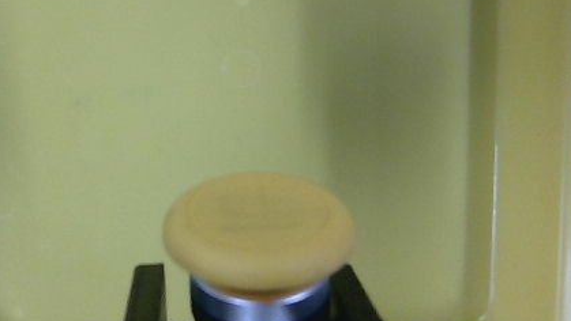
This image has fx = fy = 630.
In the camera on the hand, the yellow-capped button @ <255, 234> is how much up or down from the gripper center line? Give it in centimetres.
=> 2.6 up
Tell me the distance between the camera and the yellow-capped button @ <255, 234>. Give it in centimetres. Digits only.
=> 13.5
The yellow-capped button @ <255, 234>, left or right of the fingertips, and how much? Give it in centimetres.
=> 0.1 to the right
